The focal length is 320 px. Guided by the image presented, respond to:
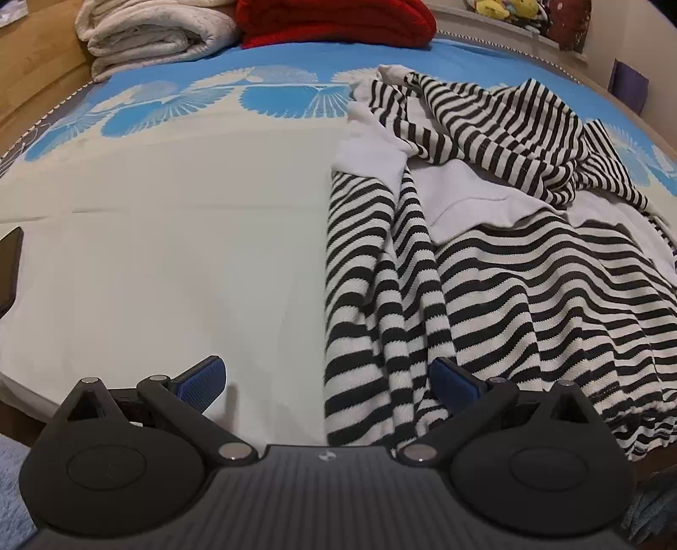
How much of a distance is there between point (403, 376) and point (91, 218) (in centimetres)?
35.4

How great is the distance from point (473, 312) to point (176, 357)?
0.629 ft

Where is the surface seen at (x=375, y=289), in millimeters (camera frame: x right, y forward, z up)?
(25, 176, -4)

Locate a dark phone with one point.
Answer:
(8, 266)

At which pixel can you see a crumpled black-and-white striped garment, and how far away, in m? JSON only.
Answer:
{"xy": [486, 262], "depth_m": 0.207}

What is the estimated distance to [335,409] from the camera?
143 mm

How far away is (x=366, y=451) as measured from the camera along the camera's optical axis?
61mm

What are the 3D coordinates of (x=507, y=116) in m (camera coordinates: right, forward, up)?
(0.242, 0.338, 0.227)

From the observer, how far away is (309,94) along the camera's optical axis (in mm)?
447

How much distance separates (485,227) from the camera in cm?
22.5

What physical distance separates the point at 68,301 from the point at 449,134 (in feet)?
1.396

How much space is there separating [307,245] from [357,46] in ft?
2.604

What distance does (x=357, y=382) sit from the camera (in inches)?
5.70

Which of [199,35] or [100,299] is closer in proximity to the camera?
[100,299]

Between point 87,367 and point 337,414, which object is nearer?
point 337,414

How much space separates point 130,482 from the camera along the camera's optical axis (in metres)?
0.042

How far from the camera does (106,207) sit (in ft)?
0.937

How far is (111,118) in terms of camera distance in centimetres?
46.8

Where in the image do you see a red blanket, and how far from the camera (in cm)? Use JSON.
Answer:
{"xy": [338, 21], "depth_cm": 67.6}

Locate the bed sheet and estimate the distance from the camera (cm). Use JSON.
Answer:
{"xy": [169, 262], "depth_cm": 23.5}
